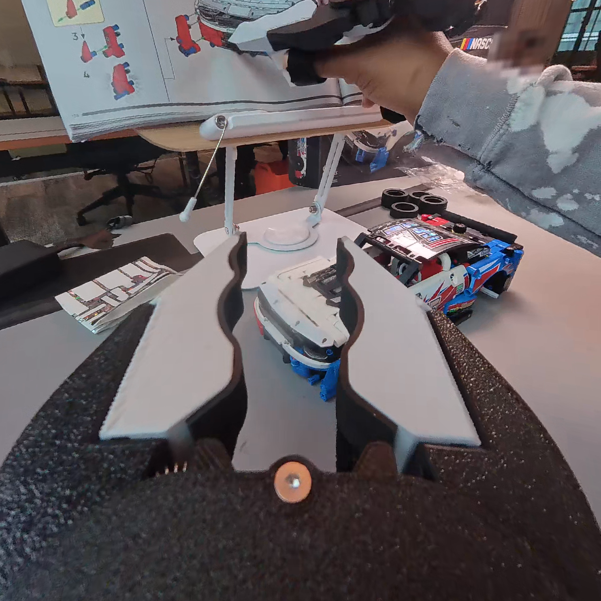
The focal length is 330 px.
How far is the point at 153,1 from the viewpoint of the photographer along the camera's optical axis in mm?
236

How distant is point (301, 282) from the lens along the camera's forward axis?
28.6 cm

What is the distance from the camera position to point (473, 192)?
56.5cm

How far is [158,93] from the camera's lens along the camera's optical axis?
247 mm

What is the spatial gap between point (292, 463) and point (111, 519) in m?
0.028

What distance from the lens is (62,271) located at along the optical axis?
38.9 centimetres

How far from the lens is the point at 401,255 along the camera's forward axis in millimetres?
285

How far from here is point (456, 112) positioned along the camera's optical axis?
0.214m

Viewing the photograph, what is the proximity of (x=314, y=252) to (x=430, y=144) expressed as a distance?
19.8cm

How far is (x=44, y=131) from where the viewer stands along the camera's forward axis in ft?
4.312

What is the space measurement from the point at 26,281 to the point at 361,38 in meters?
0.412

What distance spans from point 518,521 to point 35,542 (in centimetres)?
7.3

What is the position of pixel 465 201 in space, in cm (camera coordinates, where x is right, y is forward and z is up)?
(28.9, 56.2, 17.7)

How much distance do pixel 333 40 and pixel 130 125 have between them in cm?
16.8

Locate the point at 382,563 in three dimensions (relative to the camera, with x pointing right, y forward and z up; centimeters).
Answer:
(1.1, 4.7, -3.5)

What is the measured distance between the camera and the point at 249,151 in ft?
7.659

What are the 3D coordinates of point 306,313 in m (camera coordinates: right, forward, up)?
(0.005, 0.256, -0.008)

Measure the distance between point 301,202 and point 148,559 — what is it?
0.566 metres
